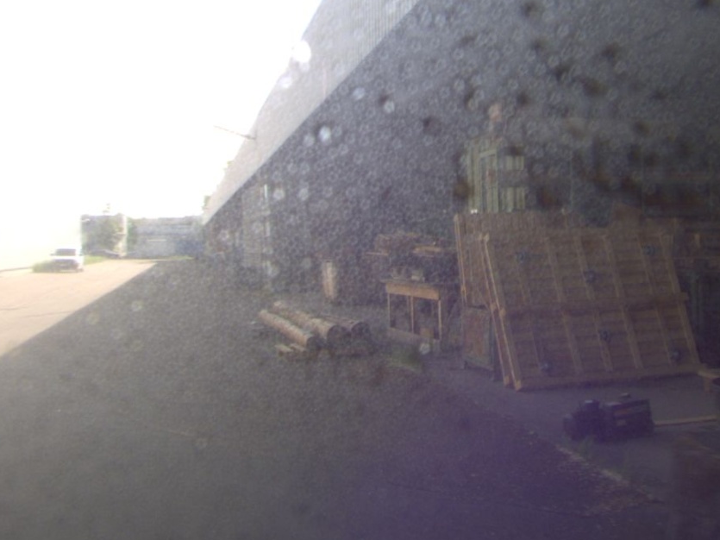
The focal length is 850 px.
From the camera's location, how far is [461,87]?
2141 centimetres

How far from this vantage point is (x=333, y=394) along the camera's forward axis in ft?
27.1

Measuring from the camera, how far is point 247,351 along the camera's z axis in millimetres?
11651

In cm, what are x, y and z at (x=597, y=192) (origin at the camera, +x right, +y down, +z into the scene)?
(323, -100, 1132)

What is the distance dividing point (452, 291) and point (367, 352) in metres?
1.43

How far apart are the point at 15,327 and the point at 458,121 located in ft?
46.5

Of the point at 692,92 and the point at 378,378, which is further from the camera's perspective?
the point at 692,92

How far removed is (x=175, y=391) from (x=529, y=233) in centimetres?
389

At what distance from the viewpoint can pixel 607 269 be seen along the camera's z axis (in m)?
8.48

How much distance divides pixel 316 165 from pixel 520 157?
29553 millimetres

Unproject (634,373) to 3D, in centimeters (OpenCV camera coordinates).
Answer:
(264, 95, 801)

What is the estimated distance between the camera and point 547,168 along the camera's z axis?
11.2 m

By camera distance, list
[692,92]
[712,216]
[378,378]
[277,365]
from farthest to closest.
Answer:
[692,92], [712,216], [277,365], [378,378]

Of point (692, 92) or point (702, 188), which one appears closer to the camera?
point (702, 188)

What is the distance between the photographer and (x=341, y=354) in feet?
35.4

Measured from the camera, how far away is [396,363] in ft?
32.2

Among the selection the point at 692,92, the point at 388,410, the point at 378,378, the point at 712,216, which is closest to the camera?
the point at 388,410

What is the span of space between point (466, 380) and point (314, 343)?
2.60m

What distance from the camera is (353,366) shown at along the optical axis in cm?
992

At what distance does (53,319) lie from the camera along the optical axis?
19004mm

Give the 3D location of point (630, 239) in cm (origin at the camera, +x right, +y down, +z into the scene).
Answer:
(282, -30, 867)

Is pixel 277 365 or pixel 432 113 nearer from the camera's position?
pixel 277 365

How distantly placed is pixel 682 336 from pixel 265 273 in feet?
68.8
